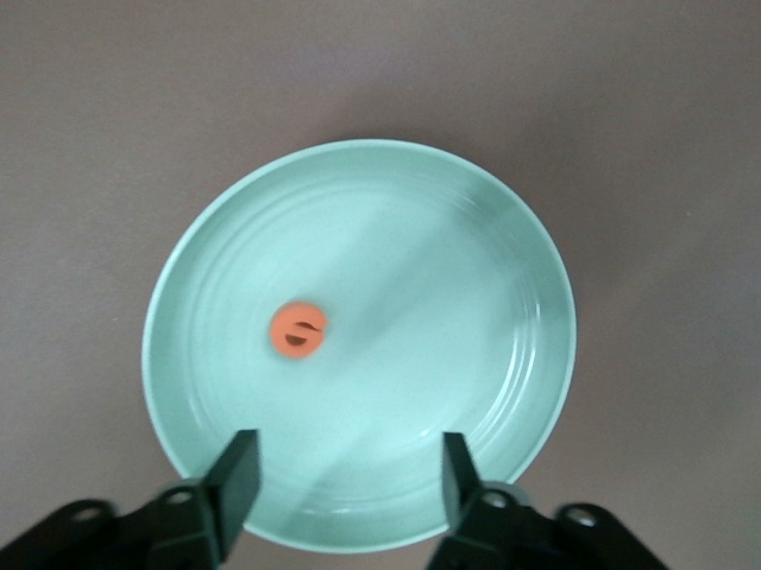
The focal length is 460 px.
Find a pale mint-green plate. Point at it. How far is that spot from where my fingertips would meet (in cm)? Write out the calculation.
Where the fingertips would meet: pixel (353, 454), depth: about 16.4 cm
Pale mint-green plate: pixel (434, 273), depth: about 22.4 cm
Ahead = object depth - fingertip depth = 22.4 - 16.4 = 6.0 cm
Right of the fingertips: about 3.6 cm
Down from the fingertips: about -6.6 cm
Total distance = sqrt(ahead^2 + right^2 + down^2) = sqrt(6.0^2 + 3.6^2 + (-6.6)^2) = 9.6 cm
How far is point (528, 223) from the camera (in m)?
0.210
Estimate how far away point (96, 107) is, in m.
0.191
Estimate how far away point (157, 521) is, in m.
0.105
